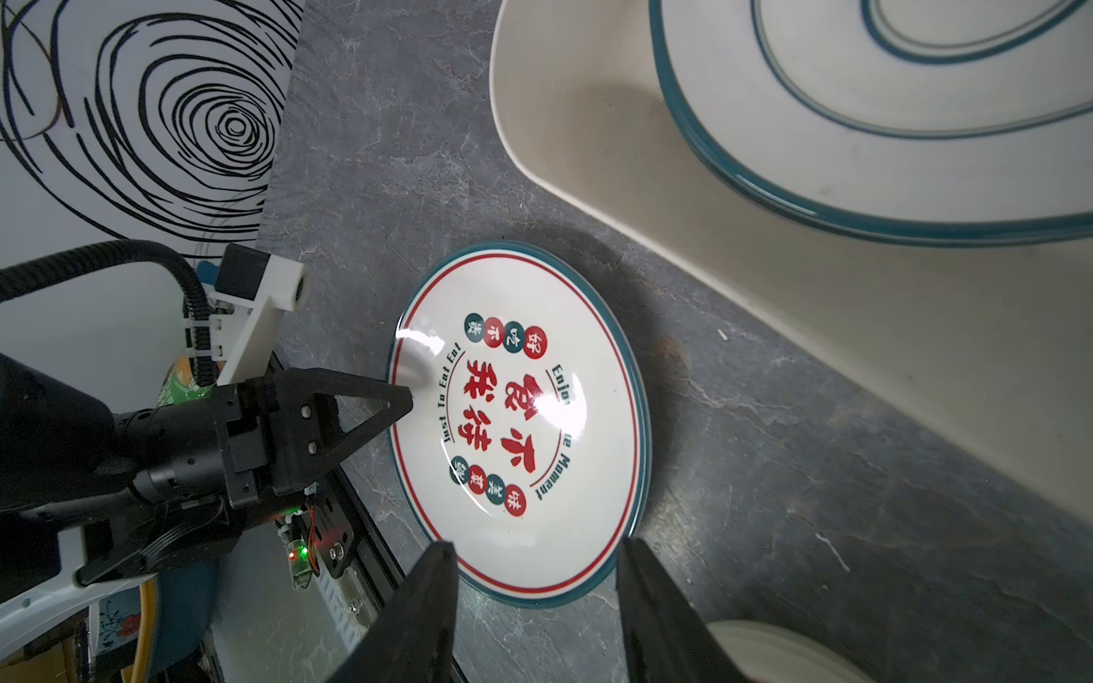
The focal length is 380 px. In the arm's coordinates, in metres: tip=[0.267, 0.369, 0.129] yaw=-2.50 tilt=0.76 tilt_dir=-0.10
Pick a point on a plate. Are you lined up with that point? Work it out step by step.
Plate: at (521, 437)
Going straight down, the gripper lands at: (652, 458)
Gap right in the picture ≈ -0.082 m
Gap up in the picture ≈ -0.003 m
Picture right, in the arm's axes = (cos(yaw), sin(yaw)) = (cos(-2.50), sin(-2.50)) = (-0.801, -0.598)
Picture up, in the arm's axes = (-sin(yaw), cos(yaw)) = (0.598, -0.801)
Move = gap right × picture right + gap up × picture up = -0.082 × (-0.801, -0.598) + (-0.003) × (0.598, -0.801) = (0.064, 0.051) m
New position = tip + move = (0.267, 0.369) + (0.064, 0.051) = (0.331, 0.420) m
Distance to move = √(0.064² + 0.051²) = 0.082 m
Lined up (within 0.02 m)? 0.082 ≥ 0.02, so no
